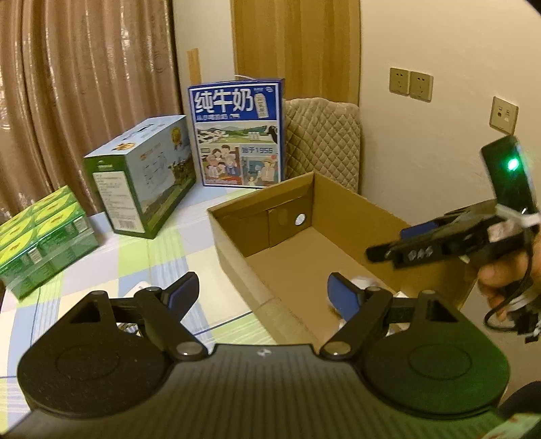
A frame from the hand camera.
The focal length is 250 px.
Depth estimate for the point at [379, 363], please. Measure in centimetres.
5.1 cm
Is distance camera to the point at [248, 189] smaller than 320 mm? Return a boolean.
False
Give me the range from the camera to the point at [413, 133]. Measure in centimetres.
71.3 cm
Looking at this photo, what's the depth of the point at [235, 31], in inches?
21.1 in
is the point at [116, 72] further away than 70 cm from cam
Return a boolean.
True
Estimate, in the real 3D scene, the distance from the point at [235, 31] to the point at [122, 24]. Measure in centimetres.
87.4 cm
